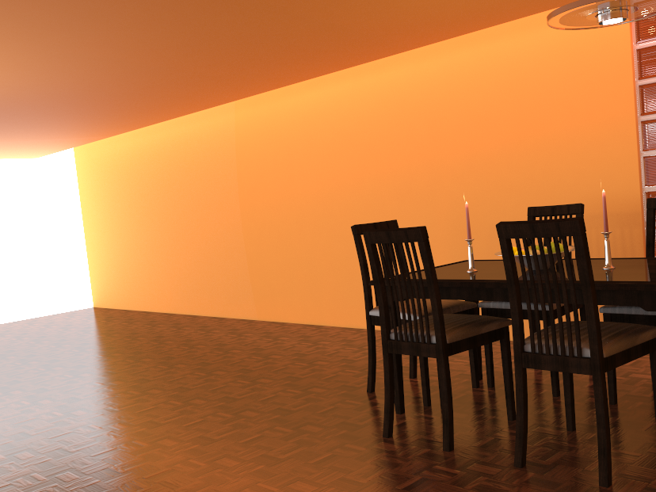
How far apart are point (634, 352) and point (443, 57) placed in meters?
2.57

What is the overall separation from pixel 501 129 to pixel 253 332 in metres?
2.44

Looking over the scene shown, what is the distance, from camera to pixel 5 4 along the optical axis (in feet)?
8.25

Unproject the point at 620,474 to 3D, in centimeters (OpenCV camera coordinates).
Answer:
(89, 70, 211)

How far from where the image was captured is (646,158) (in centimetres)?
347

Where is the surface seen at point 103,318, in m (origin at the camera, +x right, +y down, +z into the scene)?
(-2.24, 0.72, 7.07)

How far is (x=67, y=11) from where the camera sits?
2.66 metres

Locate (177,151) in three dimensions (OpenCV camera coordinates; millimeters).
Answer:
(-1374, -863, 6491)

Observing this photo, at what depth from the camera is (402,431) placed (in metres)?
2.72

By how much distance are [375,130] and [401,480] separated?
2.91 metres

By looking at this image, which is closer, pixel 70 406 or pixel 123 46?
pixel 123 46

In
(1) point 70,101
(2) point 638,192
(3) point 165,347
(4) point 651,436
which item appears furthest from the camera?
(3) point 165,347

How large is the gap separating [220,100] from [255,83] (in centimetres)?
60

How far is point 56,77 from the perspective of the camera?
3768 millimetres

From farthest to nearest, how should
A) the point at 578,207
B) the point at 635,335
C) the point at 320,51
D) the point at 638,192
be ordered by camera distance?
the point at 320,51 → the point at 638,192 → the point at 578,207 → the point at 635,335

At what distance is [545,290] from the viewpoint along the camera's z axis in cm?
239

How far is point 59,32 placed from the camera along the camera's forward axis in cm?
293

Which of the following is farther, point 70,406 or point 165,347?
point 165,347

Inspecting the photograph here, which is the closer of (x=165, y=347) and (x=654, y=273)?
(x=654, y=273)

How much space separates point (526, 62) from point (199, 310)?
3870 mm

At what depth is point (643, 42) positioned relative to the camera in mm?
3416

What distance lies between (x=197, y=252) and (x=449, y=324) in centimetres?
418

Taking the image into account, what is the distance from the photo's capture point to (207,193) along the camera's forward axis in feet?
20.4
